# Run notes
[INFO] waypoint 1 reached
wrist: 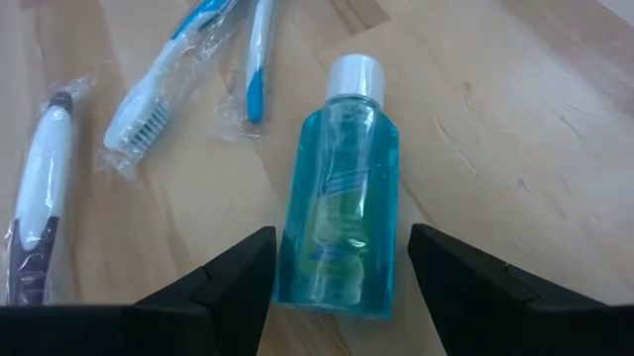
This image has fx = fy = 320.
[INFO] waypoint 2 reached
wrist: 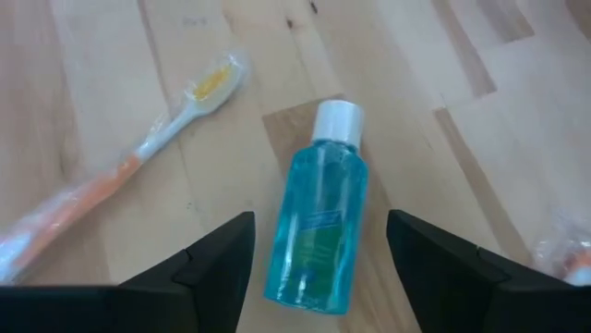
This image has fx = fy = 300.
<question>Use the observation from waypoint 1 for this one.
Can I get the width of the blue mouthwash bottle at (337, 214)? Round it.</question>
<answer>4 centimetres</answer>
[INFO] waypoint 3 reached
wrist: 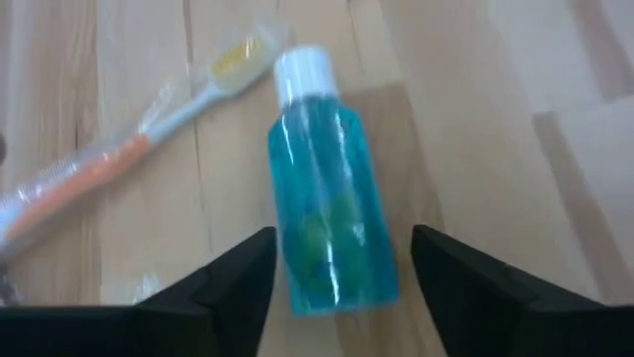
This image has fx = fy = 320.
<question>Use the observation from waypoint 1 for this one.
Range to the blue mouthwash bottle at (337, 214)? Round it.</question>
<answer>10 centimetres</answer>
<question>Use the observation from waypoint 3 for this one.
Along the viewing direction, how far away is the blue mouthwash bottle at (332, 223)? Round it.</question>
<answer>10 centimetres</answer>
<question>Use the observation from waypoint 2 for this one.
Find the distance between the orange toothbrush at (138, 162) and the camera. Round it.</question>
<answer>14 centimetres</answer>
